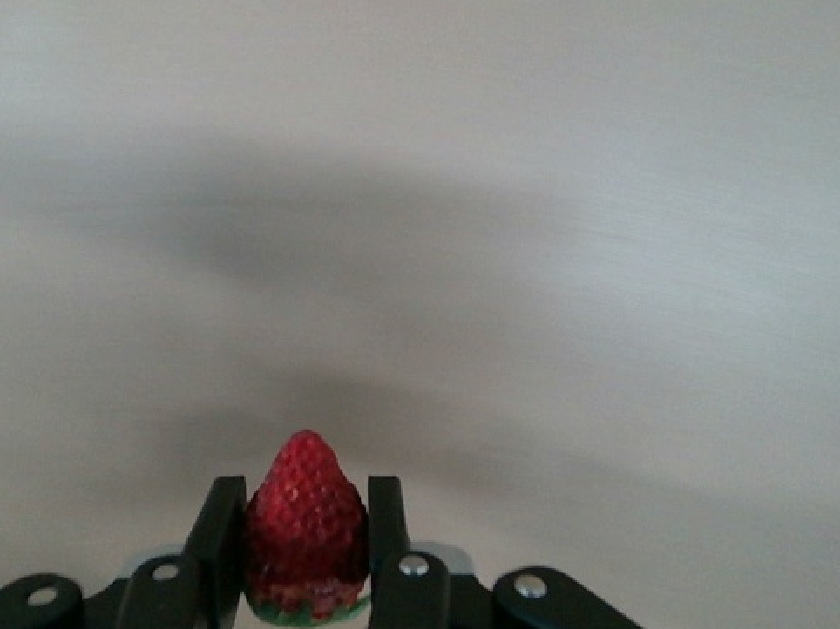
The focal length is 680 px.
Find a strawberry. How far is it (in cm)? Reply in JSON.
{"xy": [307, 528], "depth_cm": 14.1}
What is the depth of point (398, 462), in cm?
22.7
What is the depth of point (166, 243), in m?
0.238
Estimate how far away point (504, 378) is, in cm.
22.0
